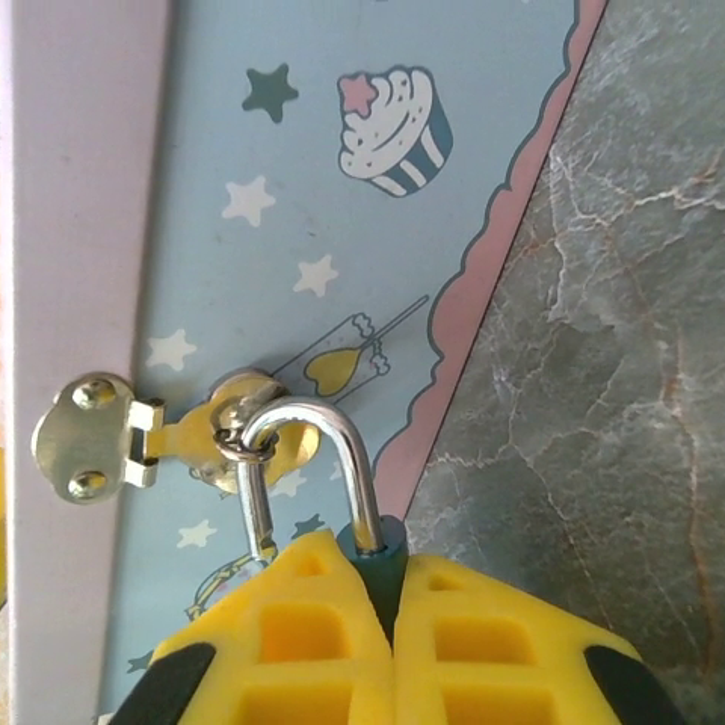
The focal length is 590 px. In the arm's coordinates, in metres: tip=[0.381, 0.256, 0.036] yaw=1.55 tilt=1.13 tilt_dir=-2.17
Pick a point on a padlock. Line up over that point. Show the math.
Padlock: pixel (349, 468)
Where the gripper would land: (503, 561)
Error right in the picture ≈ 0.000 m
Error up in the picture ≈ 0.018 m
Picture right, in the arm's axes = (cos(yaw), sin(yaw)) = (cos(1.55), sin(1.55)) = (0.021, 1.000)
Picture up, in the arm's axes = (-sin(yaw), cos(yaw)) = (-1.000, 0.021)
Move = error right × picture right + error up × picture up = 0.000 × (0.021, 1.000) + 0.018 × (-1.000, 0.021) = (-0.018, 0.000) m
New position = tip + move = (0.381, 0.256) + (-0.018, 0.000) = (0.363, 0.256) m
Length of the move = √((-0.018)² + 0.000²) = 0.018 m
Lined up before moving (within 0.02 m)? 0.018 < 0.02, so yes
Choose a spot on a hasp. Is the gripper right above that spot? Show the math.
Hasp: pixel (95, 438)
Where the gripper would land: (503, 561)
Error right in the picture ≈ -0.018 m
Error up in the picture ≈ 0.023 m
Picture right, in the arm's axes = (cos(yaw), sin(yaw)) = (cos(1.55), sin(1.55)) = (0.021, 1.000)
Picture up, in the arm's axes = (-sin(yaw), cos(yaw)) = (-1.000, 0.021)
Move = error right × picture right + error up × picture up = -0.018 × (0.021, 1.000) + 0.023 × (-1.000, 0.021) = (-0.023, -0.018) m
New position = tip + move = (0.381, 0.256) + (-0.023, -0.018) = (0.358, 0.238) m
Length of the move = √((-0.023)² + (-0.018)²) = 0.029 m
Lined up (within 0.02 m)? 0.029 ≥ 0.02, so no
